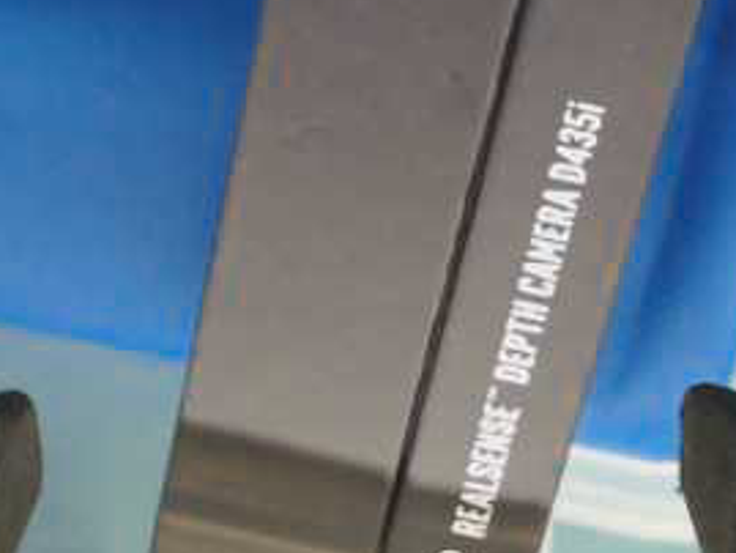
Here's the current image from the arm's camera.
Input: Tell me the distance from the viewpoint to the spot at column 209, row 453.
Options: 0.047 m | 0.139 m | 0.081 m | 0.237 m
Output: 0.237 m
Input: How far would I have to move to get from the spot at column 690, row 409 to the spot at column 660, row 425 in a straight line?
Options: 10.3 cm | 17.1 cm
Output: 17.1 cm
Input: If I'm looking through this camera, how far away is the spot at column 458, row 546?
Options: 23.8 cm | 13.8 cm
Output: 23.8 cm
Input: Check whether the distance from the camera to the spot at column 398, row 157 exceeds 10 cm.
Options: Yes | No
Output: Yes
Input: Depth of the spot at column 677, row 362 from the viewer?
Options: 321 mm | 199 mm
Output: 321 mm
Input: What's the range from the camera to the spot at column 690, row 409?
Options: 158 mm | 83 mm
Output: 158 mm
